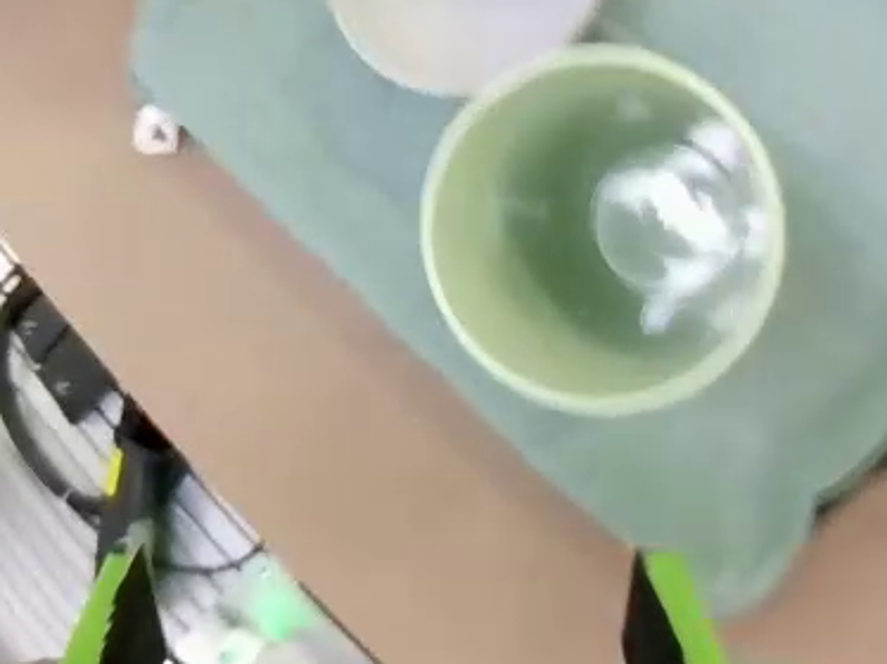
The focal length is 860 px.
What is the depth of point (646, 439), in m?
0.343
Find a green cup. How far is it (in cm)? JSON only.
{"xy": [603, 219], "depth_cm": 34.9}
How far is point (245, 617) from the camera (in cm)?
64.8
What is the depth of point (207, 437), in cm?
46.5
